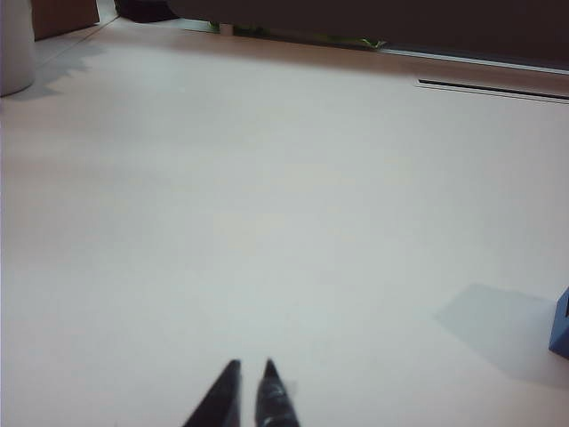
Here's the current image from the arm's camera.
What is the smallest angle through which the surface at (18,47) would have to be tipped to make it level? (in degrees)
77
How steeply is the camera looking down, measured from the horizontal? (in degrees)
38
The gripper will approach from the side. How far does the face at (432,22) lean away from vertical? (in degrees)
5
